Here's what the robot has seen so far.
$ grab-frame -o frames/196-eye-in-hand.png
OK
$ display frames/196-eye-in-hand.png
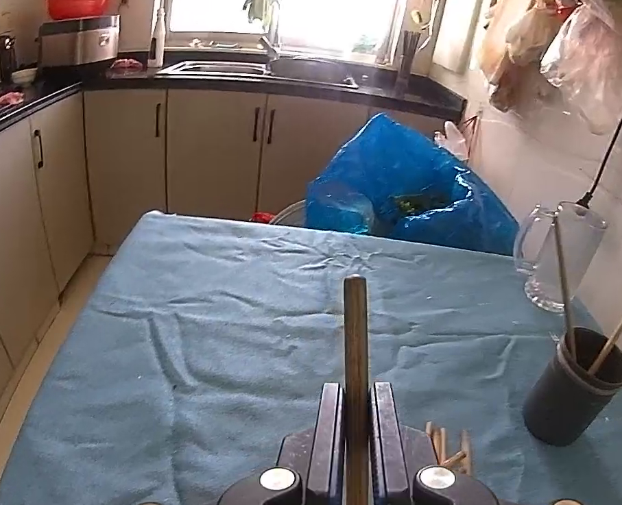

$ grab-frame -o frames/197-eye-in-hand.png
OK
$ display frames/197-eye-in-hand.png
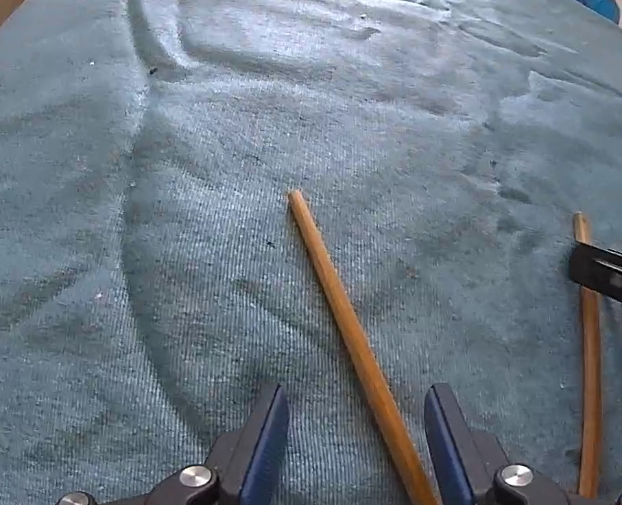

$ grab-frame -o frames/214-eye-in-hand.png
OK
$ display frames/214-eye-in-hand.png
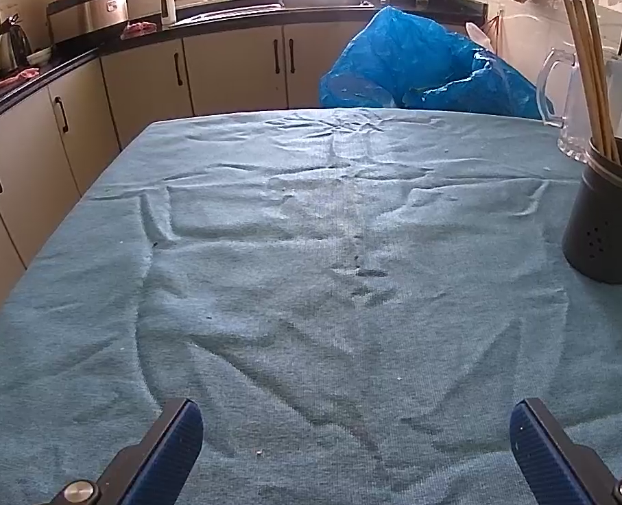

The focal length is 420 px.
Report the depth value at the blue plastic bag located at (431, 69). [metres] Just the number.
0.801
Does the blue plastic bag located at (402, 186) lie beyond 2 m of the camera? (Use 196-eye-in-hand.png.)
no
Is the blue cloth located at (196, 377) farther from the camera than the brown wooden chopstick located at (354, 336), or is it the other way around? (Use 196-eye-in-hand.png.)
blue cloth
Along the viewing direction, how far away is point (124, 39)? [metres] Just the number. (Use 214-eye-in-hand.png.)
1.356
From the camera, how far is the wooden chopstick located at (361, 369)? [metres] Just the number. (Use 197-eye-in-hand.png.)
0.132
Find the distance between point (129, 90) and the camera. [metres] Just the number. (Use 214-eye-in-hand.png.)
1.467
